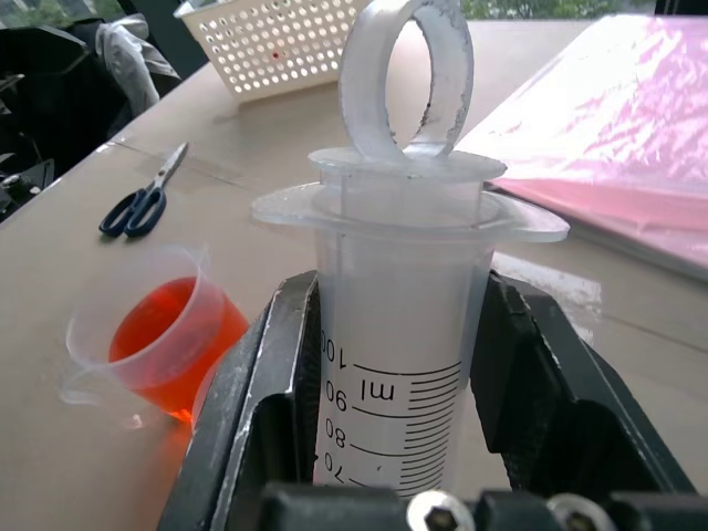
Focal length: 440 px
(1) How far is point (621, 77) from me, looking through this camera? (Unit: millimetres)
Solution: about 339 mm
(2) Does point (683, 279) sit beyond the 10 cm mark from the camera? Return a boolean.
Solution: true
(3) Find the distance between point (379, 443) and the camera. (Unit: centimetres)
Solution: about 9 cm
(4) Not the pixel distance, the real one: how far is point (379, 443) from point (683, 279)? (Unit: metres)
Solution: about 0.25 m
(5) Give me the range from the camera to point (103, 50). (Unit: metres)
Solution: about 1.05 m
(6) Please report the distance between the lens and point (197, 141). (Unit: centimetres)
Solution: about 56 cm
